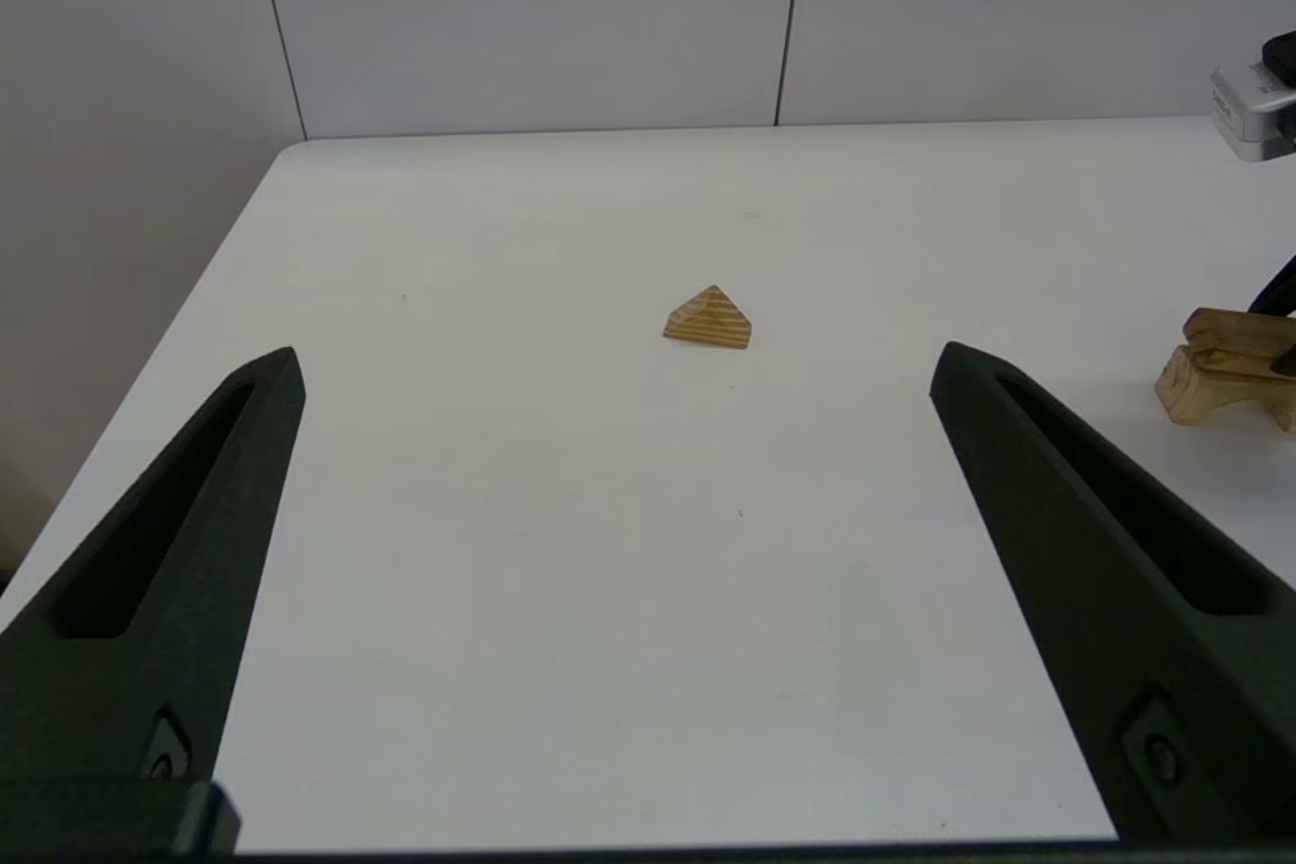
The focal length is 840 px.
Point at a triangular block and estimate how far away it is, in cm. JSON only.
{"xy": [709, 322], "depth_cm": 47.9}
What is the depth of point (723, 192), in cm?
61.4
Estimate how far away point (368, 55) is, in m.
0.663
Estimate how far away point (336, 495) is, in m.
0.397
